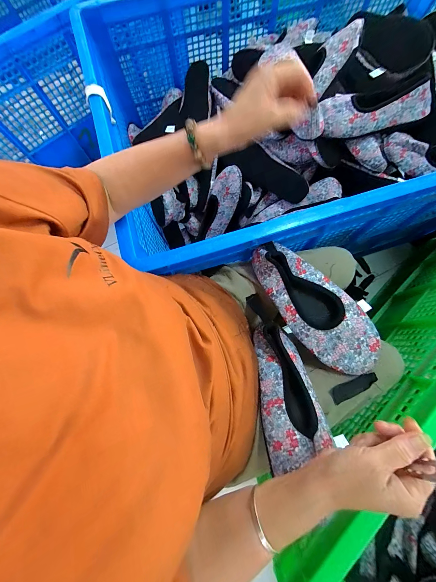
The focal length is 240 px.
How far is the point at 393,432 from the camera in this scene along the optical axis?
252 millimetres

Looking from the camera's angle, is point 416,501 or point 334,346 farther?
point 334,346

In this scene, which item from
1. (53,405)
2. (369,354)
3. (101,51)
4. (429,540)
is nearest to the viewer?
(53,405)

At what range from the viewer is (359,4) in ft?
2.181

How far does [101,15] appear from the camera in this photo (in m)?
0.530

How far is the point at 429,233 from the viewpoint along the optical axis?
902mm

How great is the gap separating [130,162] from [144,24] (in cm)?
55.5

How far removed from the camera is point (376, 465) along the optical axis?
0.231 metres

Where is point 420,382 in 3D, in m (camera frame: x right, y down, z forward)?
(0.333, 0.147, 0.405)

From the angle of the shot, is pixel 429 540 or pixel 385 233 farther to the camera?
pixel 385 233

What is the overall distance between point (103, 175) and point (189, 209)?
0.443m

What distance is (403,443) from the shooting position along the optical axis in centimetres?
23.8

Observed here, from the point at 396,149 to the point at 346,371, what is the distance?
542 millimetres

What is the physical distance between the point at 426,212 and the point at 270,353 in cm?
55.0

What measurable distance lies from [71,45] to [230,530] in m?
1.015

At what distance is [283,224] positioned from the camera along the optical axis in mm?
389

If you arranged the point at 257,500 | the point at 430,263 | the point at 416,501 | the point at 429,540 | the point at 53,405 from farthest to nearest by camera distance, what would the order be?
the point at 430,263 > the point at 429,540 > the point at 257,500 > the point at 416,501 > the point at 53,405

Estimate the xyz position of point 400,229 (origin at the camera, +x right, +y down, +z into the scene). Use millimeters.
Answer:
(505, -173, 659)

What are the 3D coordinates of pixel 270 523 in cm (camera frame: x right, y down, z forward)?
(5.4, 23.7, 26.3)

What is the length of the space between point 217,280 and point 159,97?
2.215 feet

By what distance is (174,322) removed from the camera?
0.817 ft

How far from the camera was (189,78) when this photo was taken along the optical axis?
2.263 ft
